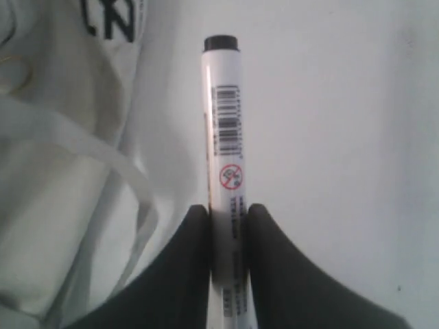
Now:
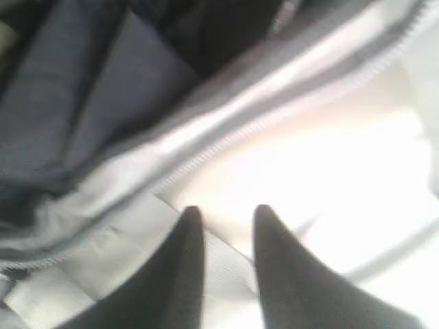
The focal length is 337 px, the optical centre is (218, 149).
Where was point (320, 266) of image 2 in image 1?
on the gripper
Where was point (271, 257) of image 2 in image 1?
on the gripper
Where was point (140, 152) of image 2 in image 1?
out of view
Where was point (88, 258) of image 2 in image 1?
out of view
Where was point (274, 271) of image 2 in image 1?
on the gripper
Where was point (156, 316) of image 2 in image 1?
on the gripper
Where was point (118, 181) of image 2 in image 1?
out of view
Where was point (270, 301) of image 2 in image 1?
on the gripper
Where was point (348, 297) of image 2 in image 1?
on the gripper
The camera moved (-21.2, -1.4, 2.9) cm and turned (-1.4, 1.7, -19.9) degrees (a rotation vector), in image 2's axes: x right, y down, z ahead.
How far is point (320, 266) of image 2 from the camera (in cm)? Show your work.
Same point in image 1: it moves with the camera, so can't triangulate
Depth ≈ 7.9 cm
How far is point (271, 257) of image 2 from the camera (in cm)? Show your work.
Same point in image 1: it moves with the camera, so can't triangulate
Depth ≈ 9.8 cm
